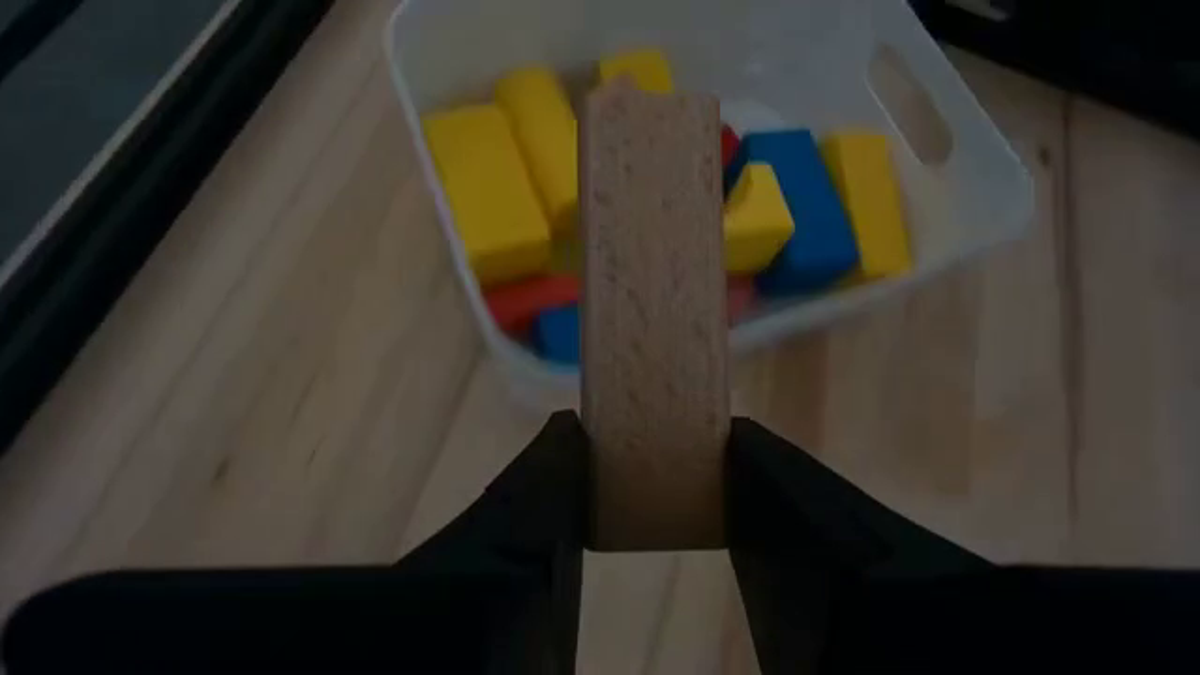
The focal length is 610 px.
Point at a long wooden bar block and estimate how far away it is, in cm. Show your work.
Position in the image: (655, 282)
Endpoints: (655, 92), (655, 548)
Apparent size = 548 - 92 = 456 px
True size ~ 7.0 cm
Depth = focal length * true size / apparent size = 610 * 7.0 / 456 = 9.4 cm
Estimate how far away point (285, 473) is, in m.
0.211
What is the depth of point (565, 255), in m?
0.222
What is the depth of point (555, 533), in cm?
6.6
